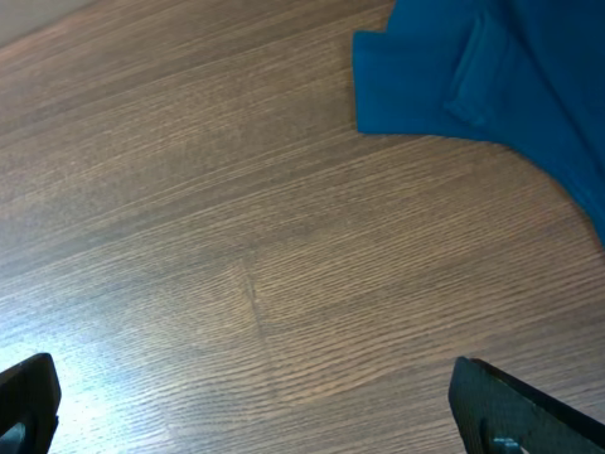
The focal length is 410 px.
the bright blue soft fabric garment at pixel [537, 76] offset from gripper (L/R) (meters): 0.18 right
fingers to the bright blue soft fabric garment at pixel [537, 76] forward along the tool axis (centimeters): 22
